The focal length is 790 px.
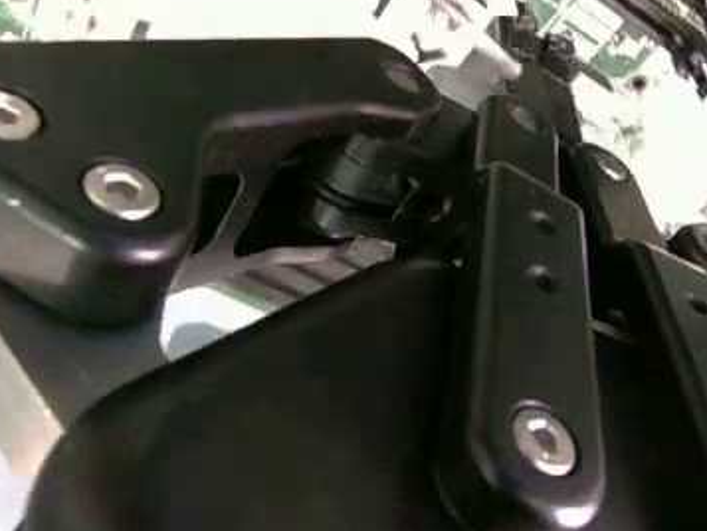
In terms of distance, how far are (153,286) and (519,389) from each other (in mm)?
37

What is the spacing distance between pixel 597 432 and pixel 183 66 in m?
0.065

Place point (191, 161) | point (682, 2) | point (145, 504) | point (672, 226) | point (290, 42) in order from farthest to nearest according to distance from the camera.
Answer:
point (672, 226)
point (682, 2)
point (290, 42)
point (191, 161)
point (145, 504)

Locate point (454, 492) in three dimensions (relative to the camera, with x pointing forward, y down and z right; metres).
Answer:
(0.068, 0.020, 0.009)

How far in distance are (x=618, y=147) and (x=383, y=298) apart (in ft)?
0.385

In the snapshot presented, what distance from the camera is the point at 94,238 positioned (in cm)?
7.4

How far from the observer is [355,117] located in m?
0.110

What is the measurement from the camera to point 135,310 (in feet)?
0.266

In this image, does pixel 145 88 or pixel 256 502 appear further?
pixel 145 88

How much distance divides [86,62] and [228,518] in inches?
2.19

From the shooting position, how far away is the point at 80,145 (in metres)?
0.082

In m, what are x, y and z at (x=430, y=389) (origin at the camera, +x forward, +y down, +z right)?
(0.080, 0.012, 0.008)

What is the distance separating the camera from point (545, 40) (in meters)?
0.155

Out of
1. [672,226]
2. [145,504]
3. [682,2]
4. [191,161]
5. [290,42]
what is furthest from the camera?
[672,226]

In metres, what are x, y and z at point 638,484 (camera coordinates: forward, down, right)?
(0.081, 0.023, 0.030)

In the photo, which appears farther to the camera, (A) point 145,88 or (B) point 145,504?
(A) point 145,88

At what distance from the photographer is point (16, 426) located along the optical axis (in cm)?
7.7

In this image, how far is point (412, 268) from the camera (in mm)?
94

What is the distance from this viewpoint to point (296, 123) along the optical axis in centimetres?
10.3

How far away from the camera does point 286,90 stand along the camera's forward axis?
105 millimetres

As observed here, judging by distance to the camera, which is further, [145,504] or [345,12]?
[345,12]
